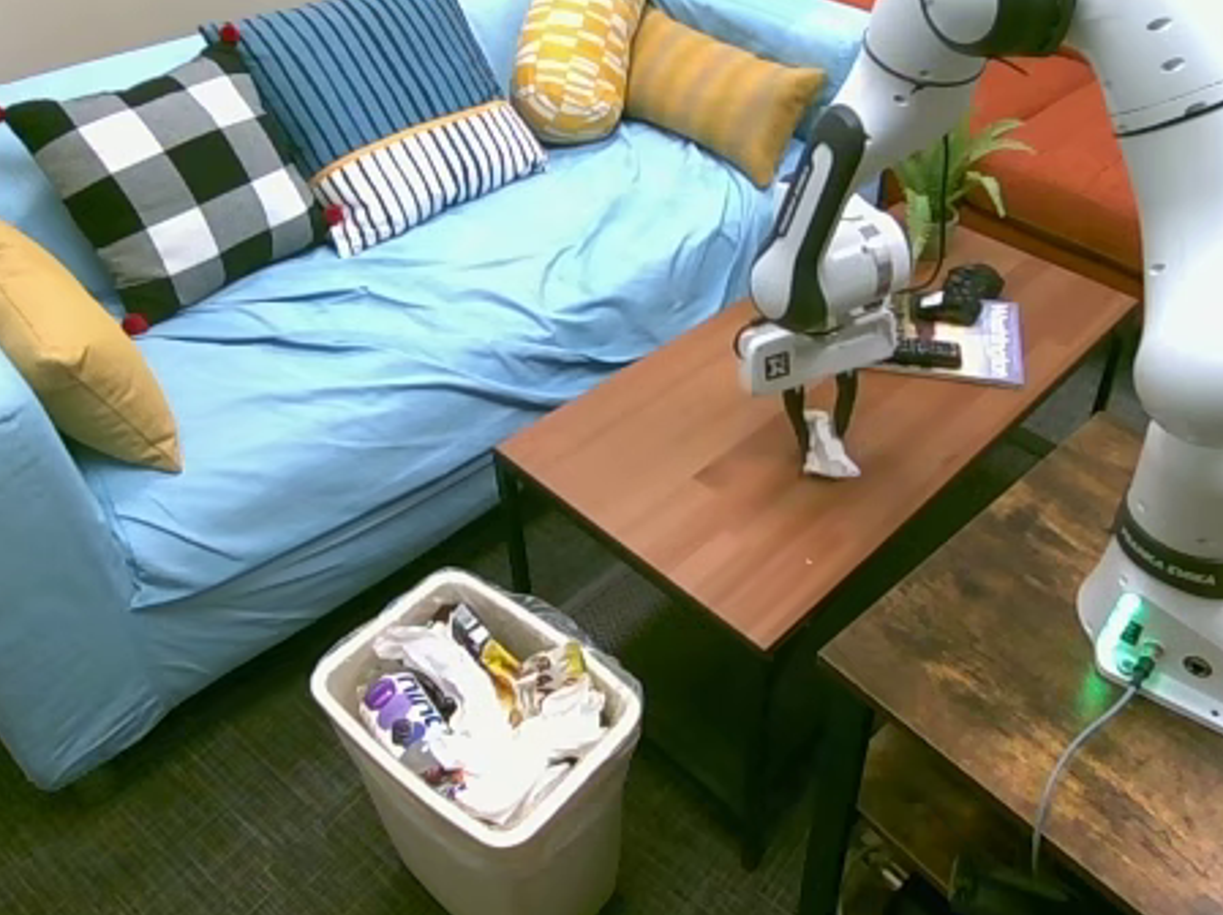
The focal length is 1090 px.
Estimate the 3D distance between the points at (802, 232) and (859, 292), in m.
0.102
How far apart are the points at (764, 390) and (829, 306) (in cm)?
20.6
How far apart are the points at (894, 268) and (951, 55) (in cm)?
26.4
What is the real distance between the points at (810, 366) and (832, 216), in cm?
29.7
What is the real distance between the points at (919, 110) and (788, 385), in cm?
41.6
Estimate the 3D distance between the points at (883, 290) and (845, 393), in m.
0.224
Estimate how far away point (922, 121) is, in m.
0.963
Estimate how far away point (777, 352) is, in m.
1.249
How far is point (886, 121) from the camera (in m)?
0.965
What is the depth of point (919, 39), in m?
0.917
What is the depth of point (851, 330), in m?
1.278
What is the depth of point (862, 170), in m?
0.986
